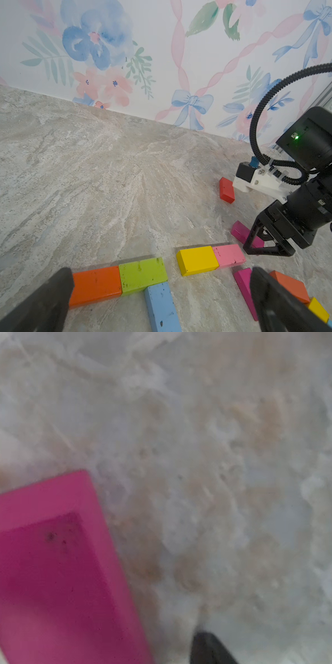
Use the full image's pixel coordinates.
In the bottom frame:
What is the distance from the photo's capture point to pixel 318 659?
11.8cm

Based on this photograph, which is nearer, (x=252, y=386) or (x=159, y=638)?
(x=252, y=386)

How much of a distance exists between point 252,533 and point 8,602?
0.056 metres

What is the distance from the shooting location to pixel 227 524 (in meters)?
0.095

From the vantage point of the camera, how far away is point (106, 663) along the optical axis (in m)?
0.089

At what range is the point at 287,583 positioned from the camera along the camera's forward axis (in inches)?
4.12

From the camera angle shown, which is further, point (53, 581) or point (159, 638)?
point (159, 638)

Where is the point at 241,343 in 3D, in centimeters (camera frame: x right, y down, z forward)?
(1.4, -2.8, 7.5)

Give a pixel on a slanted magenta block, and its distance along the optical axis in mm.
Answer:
(54, 615), 81 mm

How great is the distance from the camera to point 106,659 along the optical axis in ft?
0.289

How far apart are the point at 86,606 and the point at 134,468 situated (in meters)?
0.028

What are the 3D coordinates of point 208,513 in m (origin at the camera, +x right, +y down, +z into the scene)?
(0.009, 0.003, 0.093)

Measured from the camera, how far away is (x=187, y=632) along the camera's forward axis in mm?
109

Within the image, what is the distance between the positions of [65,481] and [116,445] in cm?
1.3

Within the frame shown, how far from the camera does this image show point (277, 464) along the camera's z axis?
8.9 centimetres

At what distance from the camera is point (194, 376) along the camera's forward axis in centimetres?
7.7

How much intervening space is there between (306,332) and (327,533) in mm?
44
